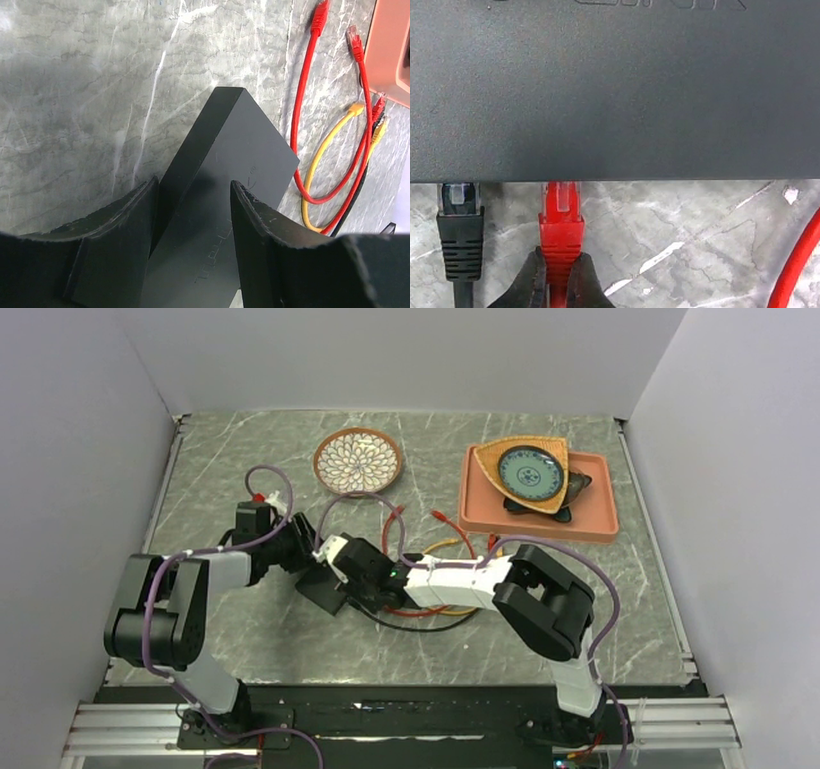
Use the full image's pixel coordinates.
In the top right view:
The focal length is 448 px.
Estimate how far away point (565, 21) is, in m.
0.107
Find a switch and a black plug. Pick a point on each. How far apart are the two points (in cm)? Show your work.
Switch: at (567, 64), depth ≈ 11.0 cm
Black plug: at (460, 227), depth ≈ 13.3 cm
Difference across the image ≈ 5.3 cm
Depth difference = 13.3 − 11.0 = 2.3 cm
Distance = √(difference across the image² + depth difference²) = √(5.3² + 2.3²) = 5.8 cm
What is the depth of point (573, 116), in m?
0.114
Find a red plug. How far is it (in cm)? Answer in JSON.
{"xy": [562, 216], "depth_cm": 13.2}
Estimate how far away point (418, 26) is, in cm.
10.3
